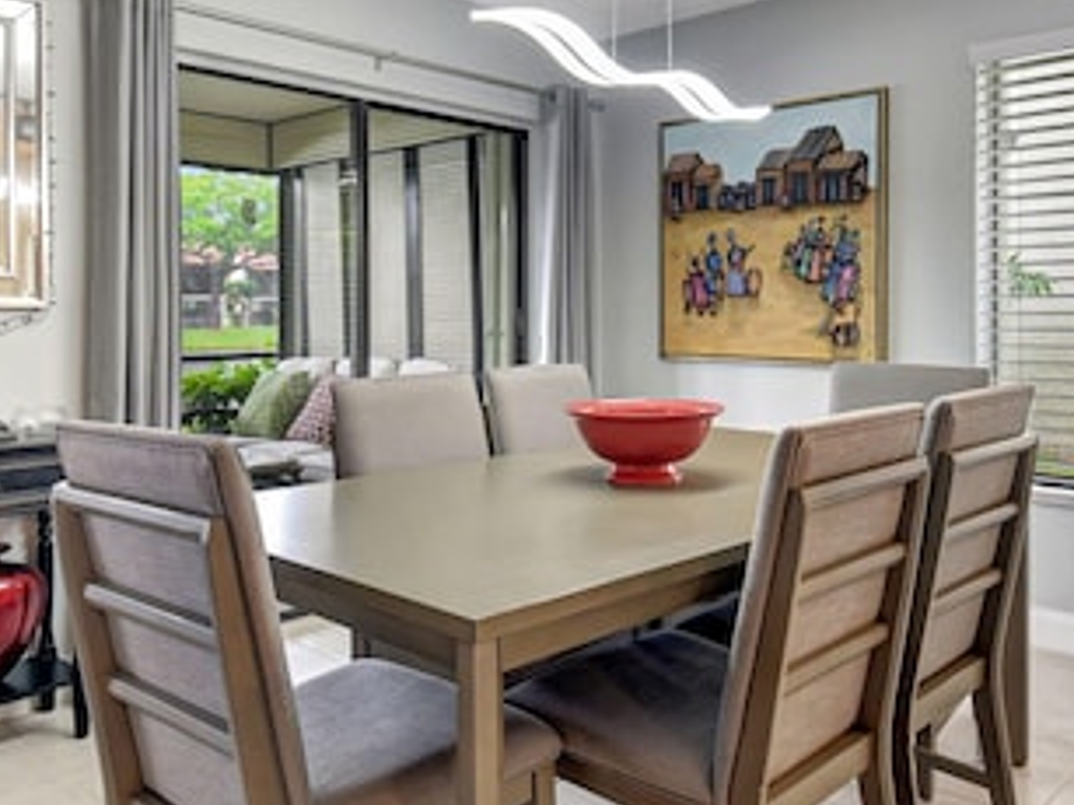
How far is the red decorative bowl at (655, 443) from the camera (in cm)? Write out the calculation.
Edges: (569, 412), (721, 412)
Actual size: about 33.4 cm
Size in pixels = 721 - 569 = 152 px
Focal length: about 990 px
Depth = focal length * actual size / size in pixels = 990 * 33.4 / 152 = 217.5 cm
